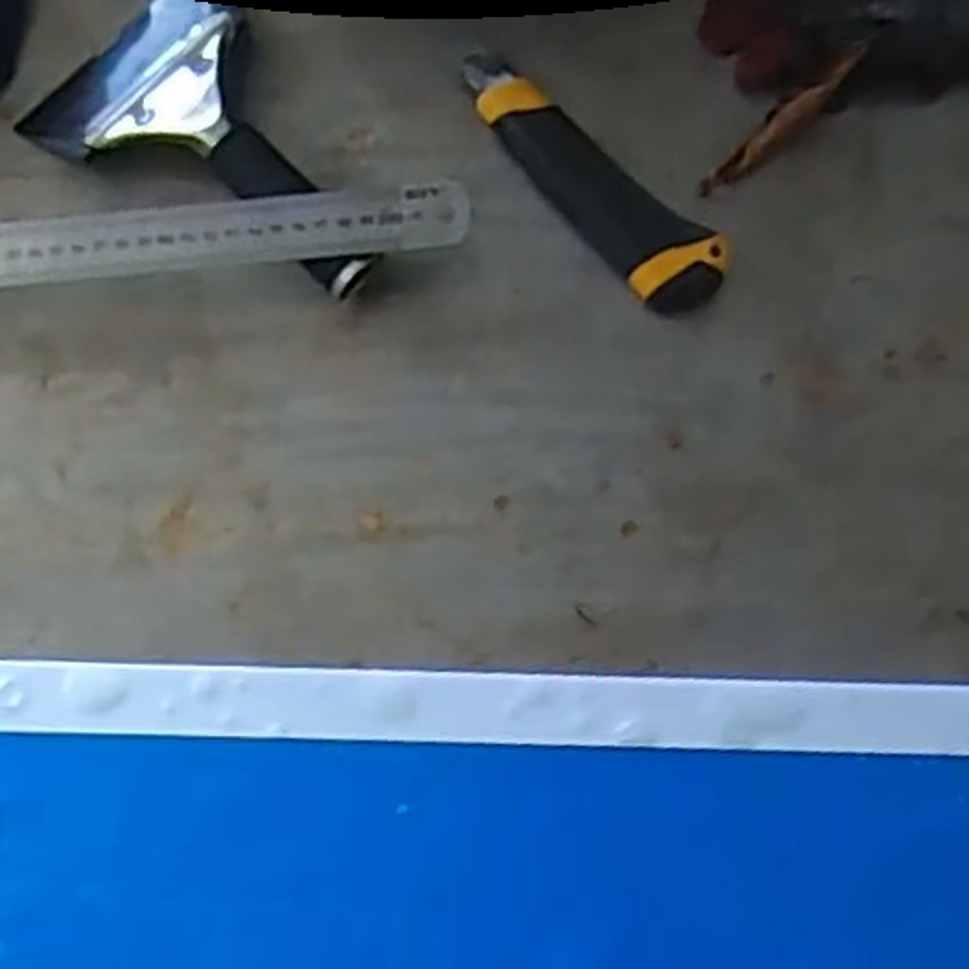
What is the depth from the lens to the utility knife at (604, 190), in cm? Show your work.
Edges: (462, 79), (718, 288)
Physical span parallel to the image plane ≈ 15.1 cm
Span in the image = √((718 - 462)² + (288 - 79)²) = 330 px
Focal length ≈ 1250 px
Depth = focal length · physical span / span in the image = 1250 · 15.1 / 330 = 57.2 cm
